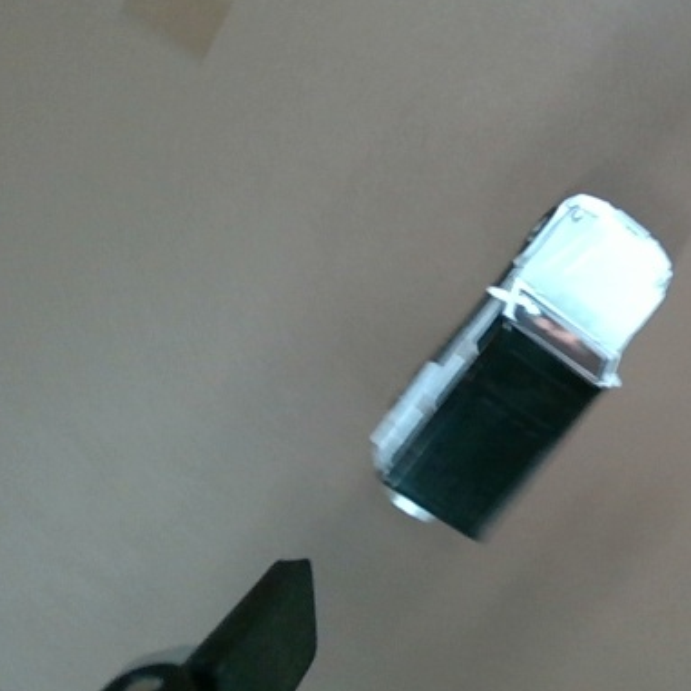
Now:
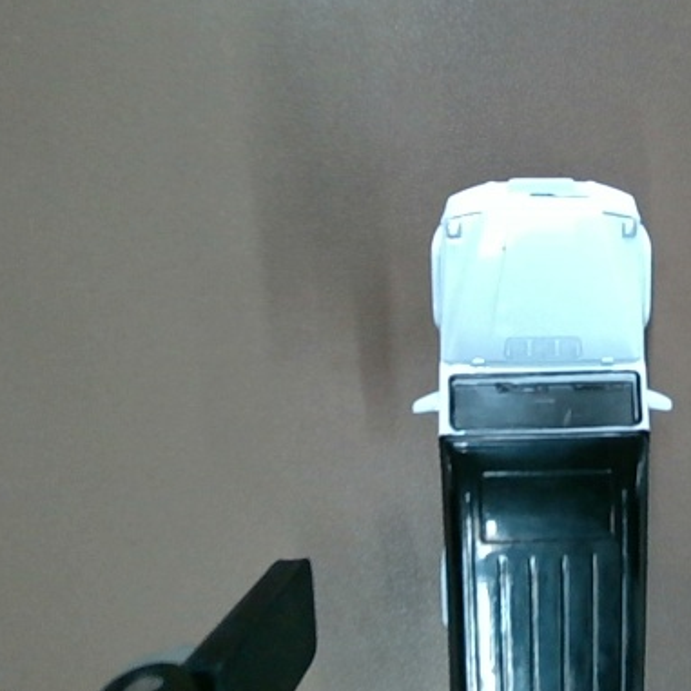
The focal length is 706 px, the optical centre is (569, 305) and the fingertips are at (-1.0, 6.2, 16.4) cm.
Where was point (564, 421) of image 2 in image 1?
[565, 352]
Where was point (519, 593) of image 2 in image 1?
[478, 427]
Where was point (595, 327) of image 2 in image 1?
[606, 319]
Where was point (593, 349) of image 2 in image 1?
[599, 328]
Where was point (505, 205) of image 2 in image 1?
[608, 221]
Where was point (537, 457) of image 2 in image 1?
[540, 360]
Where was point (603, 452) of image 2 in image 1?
[573, 381]
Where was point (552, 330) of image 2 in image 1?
[584, 304]
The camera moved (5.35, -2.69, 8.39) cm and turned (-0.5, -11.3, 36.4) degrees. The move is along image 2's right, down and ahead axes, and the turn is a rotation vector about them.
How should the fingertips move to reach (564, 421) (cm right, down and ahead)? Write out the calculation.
Same point in image 1: (565, 352)
Lens distortion: small
With the camera's turn undone = (565, 352) rotated by (0.5, 11.3, -36.4) degrees = (724, 297)
Disparity in x = 724 - 564 = 160 px
Pixels from centre = 724 - 569 = 155 px
Depth = (focal length * move right - pixels from centre * move ahead) / disparity = (706 * 5.35 - 155 * 8.39) / 160 = (3777.1 - 1300.45) / 160 = 2476.65 / 160 = 15.5 cm
Right of the camera = (x - centre x) * depth / focal length = (564 - 569) * 15.5 / 706 = -0.1 cm
Down from the camera = (y - centre y) * depth / focal length = (421 - 305) * 15.5 / 706 = 2.5 cm
From the fingertips = (right, down, depth) - fingertips = (-0.1, 2.5, 15.5) - (-1.0, 6.2, 16.4) = (0.9, -3.7, -0.9) cm
Between the fingers? no
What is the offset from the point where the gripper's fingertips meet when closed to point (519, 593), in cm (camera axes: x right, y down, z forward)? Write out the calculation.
Same point in image 1: (478, 427)
Lens distortion: small
With the camera's turn undone = (478, 427) rotated by (0.5, 11.3, -36.4) degrees = (697, 409)
Disparity in y = 409 - 593 = -184 px
Pixels from centre = 409 - 305 = 104 px
Depth = (focal length * move down - pixels from centre * move ahead) / disparity = (706 * (-2.69) - 104 * 8.39) / (-184) = (-1899.14 - 872.56) / (-184) = -2771.7 / (-184) = 15.1 cm
Right of the camera = (x - centre x) * depth / focal length = (519 - 569) * 15.1 / 706 = -1.1 cm
Down from the camera = (y - centre y) * depth / focal length = (593 - 305) * 15.1 / 706 = 6.2 cm
From the fingertips = (right, down, depth) - fingertips = (-1.1, 6.2, 15.1) - (-1.0, 6.2, 16.4) = (-0.1, 0.0, -1.3) cm
Between the fingers? yes
